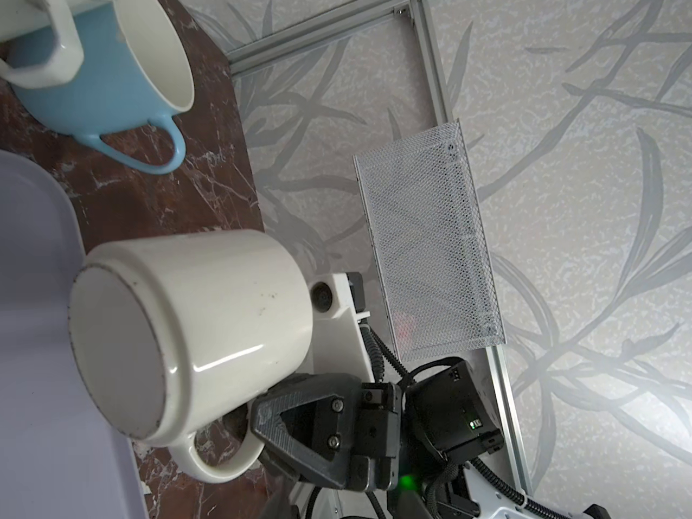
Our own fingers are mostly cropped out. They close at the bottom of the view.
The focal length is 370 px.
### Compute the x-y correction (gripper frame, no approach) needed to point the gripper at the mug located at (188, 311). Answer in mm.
Left: 56 mm, up: 25 mm.

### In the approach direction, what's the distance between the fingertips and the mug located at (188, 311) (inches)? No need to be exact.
About 2 in.

